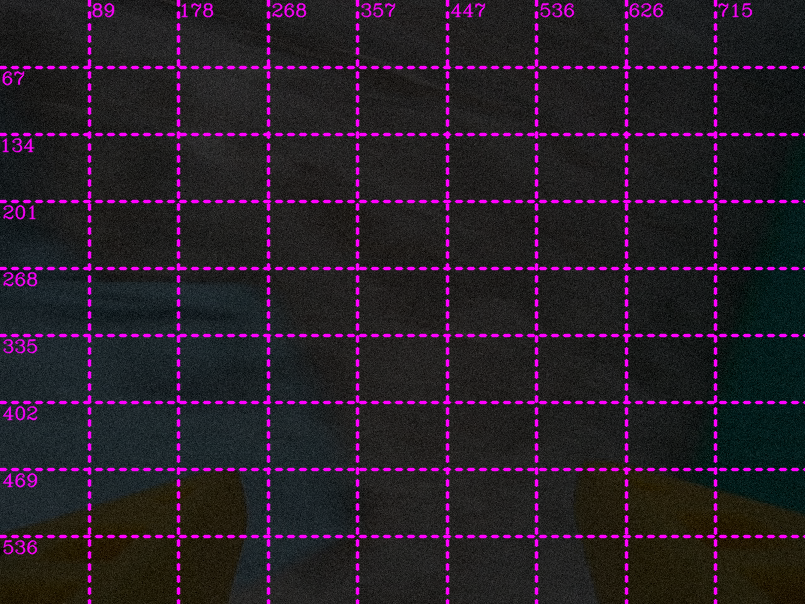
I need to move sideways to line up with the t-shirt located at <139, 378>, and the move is 4.6 inches left.
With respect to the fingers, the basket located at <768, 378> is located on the right.
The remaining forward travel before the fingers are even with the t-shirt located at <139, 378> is 4.3 inches.
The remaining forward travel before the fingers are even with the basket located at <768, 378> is 5.5 inches.
